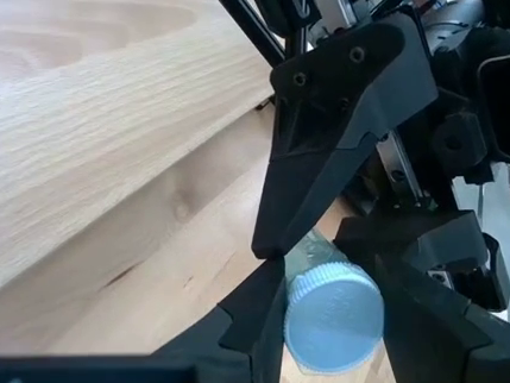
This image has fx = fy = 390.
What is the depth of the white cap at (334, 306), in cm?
10.0
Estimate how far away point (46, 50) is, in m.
0.250
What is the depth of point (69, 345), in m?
0.231
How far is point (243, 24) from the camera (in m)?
0.418
